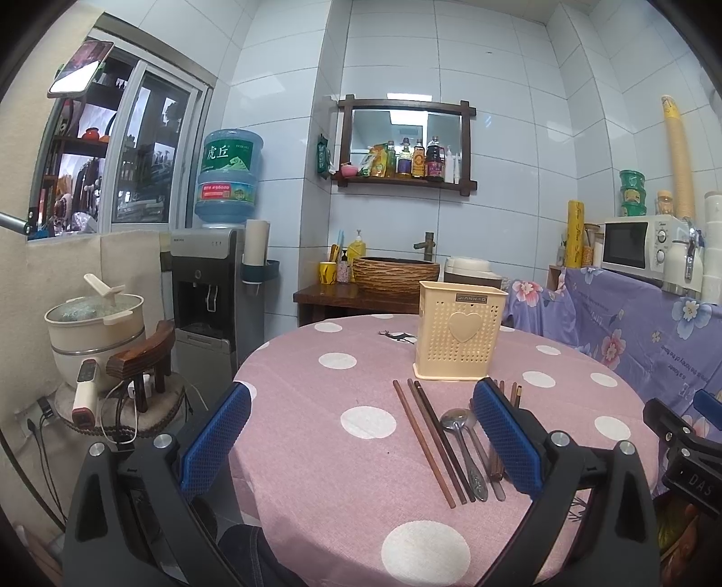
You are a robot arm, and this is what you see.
<question>So how far away from us is the point at [267, 132] in this picture?
a. 104.1 centimetres
b. 150.4 centimetres
c. 72.1 centimetres</question>
<answer>a.</answer>
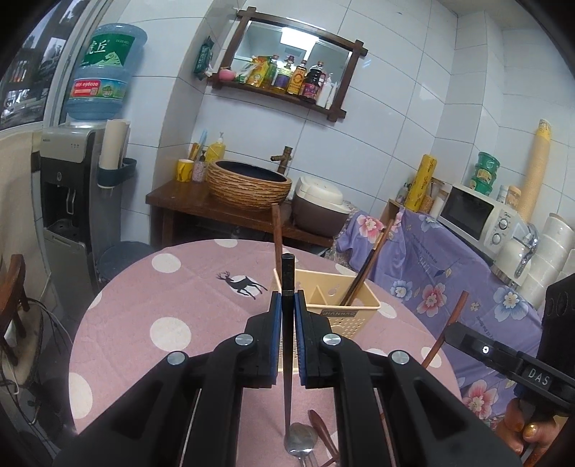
<question>So how far away from us is the point at [213, 244] in this picture?
a. 99.4 centimetres
b. 57.8 centimetres
c. 294.3 centimetres
d. 171.1 centimetres</question>
<answer>b.</answer>
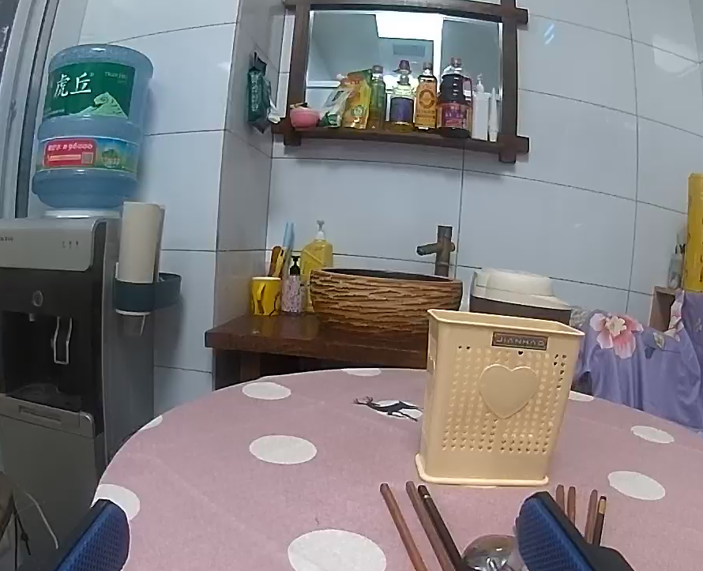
<question>So how far away from us is the point at [352, 339] in this picture?
a. 37.0 centimetres
b. 186.8 centimetres
c. 108.9 centimetres
d. 63.4 centimetres</question>
<answer>c.</answer>
